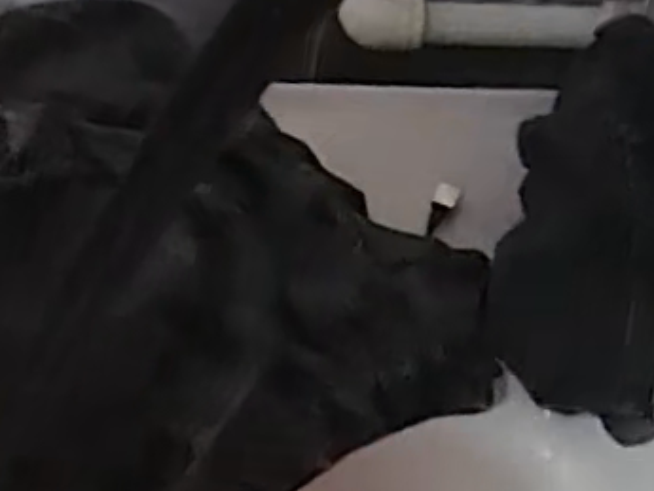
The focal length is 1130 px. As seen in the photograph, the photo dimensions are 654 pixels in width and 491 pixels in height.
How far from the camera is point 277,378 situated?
48.6cm

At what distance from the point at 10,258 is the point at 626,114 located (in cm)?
26.0

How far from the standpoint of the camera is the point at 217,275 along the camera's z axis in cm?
48.5

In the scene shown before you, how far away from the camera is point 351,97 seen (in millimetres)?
597

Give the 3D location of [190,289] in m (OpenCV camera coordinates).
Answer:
(-0.058, 0.019, 0.479)

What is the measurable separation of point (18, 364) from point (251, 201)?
0.126 m

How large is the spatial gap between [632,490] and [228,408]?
0.176 meters

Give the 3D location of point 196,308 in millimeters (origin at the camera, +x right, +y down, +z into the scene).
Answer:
(-56, 27, 479)

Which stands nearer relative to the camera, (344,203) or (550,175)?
(550,175)

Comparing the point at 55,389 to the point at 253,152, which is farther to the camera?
the point at 253,152

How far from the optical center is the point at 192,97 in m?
0.538

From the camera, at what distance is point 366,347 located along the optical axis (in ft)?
1.632

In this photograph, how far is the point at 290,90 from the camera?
591 mm

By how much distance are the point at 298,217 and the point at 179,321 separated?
79 millimetres

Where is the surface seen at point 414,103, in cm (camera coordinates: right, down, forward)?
(4.5, -7.5, 59.8)

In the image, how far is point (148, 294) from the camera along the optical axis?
1.547 feet

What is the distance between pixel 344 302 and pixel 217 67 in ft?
0.453

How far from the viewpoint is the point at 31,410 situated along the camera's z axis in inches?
18.09

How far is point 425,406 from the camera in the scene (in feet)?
1.643

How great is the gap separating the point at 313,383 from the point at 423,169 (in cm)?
13.5
